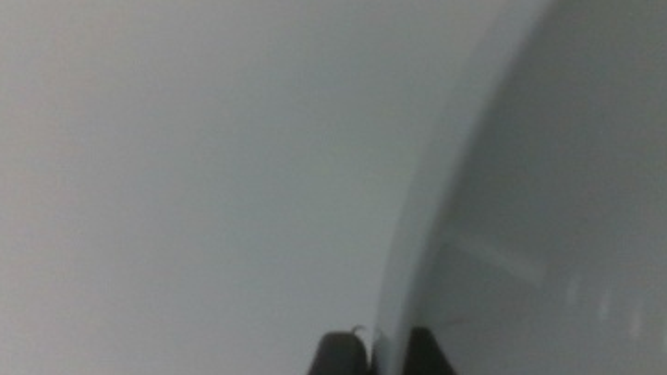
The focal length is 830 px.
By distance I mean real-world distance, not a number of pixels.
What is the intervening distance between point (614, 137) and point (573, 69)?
0.013 metres

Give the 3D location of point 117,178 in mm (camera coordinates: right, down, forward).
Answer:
(-50, -2, 194)

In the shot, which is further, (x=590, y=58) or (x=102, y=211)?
(x=102, y=211)

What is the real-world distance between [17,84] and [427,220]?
100 mm

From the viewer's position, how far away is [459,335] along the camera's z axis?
0.129 metres

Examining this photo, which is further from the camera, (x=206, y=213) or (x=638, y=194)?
(x=206, y=213)

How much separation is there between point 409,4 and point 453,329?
9.3 centimetres

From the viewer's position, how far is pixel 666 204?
0.419ft

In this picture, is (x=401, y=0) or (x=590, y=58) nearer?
(x=590, y=58)

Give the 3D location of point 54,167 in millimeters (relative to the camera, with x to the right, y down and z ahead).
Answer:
(-63, -5, 191)

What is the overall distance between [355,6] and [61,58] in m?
0.067

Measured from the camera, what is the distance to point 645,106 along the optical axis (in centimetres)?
12.3

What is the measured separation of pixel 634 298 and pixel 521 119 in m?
0.036

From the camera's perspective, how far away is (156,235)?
0.198 m

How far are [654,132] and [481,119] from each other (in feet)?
0.265

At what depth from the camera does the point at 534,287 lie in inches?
5.05

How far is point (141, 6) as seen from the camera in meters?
0.187

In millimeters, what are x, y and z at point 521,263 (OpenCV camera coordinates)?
(29, 12, 127)

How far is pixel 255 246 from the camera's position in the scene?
20.1 centimetres

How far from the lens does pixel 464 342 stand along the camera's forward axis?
13.0 cm

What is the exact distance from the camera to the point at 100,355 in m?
0.202
